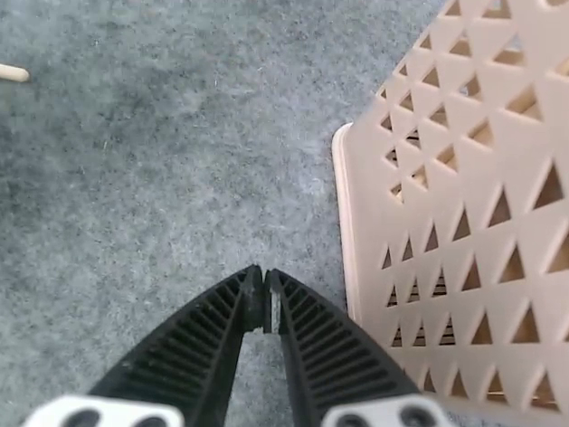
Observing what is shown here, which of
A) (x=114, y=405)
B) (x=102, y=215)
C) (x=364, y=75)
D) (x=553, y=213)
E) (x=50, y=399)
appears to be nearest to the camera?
(x=114, y=405)

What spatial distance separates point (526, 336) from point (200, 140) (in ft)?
0.525

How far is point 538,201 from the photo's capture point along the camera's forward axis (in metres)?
0.102

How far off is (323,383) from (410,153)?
105 millimetres

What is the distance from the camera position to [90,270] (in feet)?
0.561

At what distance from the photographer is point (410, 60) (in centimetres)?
16.9

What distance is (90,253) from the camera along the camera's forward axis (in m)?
0.173

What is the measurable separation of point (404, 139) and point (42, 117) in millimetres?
160

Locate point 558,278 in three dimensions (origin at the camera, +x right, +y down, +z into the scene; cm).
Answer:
(6.4, 1.5, 9.4)

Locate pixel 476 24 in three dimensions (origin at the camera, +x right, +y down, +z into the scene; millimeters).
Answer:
(62, -61, 132)

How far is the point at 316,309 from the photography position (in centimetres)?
11.0

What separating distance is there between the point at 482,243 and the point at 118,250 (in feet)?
0.463

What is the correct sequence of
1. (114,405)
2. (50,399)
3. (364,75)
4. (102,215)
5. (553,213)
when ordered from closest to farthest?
(114,405)
(553,213)
(50,399)
(102,215)
(364,75)

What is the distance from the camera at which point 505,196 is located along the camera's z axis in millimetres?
112

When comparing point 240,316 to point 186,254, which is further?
point 186,254

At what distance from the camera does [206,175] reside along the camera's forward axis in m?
0.199

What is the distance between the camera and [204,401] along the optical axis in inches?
3.20

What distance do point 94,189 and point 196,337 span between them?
112 mm

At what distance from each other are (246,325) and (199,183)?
96 mm

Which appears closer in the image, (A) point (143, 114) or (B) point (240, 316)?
(B) point (240, 316)

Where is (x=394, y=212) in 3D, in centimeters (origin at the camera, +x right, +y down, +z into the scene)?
(4.6, -0.1, 16.8)

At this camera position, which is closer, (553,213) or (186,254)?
(553,213)

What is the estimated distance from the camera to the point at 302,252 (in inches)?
7.79
